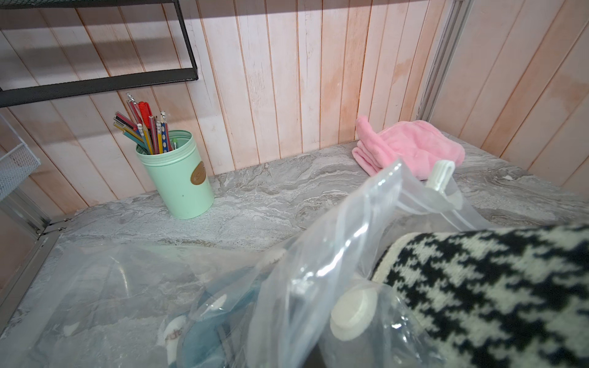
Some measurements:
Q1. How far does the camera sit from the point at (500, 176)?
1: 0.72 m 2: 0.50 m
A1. 2

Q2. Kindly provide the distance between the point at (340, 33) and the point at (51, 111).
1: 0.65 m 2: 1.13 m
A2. 1

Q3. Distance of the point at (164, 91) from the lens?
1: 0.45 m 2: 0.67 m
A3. 1

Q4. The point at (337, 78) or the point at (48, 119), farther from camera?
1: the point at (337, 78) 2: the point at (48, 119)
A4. 1

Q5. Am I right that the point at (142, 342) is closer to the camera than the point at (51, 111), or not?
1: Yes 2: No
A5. 1

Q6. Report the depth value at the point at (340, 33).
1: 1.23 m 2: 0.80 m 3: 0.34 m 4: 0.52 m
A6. 4

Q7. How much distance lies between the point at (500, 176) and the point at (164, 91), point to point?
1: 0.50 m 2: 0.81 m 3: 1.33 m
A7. 2

